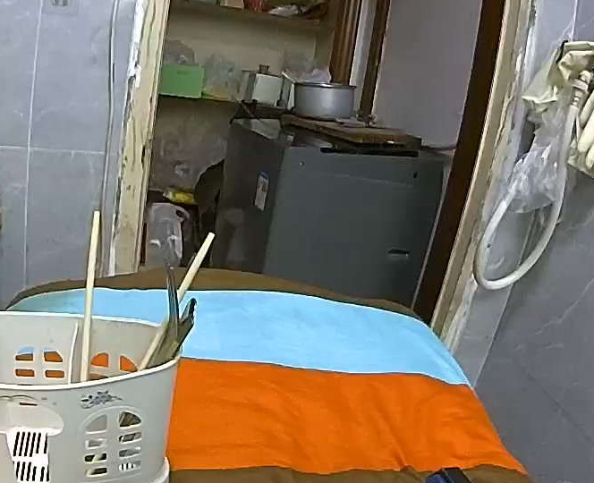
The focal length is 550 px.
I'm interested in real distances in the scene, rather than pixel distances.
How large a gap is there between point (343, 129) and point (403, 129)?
37.2 centimetres

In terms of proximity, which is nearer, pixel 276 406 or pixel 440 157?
pixel 276 406

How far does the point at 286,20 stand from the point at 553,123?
1.467 meters

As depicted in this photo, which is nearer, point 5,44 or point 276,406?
point 276,406

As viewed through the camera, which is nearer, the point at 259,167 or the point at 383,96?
the point at 259,167

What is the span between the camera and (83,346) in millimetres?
333

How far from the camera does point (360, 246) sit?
151.1 centimetres

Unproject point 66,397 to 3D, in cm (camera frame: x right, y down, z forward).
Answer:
(-12.8, 8.6, 27.9)

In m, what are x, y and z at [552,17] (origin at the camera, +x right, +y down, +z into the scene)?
(0.556, -0.483, 1.014)

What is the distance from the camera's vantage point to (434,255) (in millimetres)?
1270

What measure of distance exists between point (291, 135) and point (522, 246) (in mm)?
696

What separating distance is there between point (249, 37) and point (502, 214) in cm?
156.5

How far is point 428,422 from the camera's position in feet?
1.750

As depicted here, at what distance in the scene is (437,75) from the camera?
1.641 metres

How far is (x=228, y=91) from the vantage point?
2140mm

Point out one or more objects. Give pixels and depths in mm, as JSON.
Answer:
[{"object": "caddy", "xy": [37, 408], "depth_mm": 275}]

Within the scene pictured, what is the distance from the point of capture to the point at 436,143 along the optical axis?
1621 millimetres

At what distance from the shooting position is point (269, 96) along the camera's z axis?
215.1 centimetres
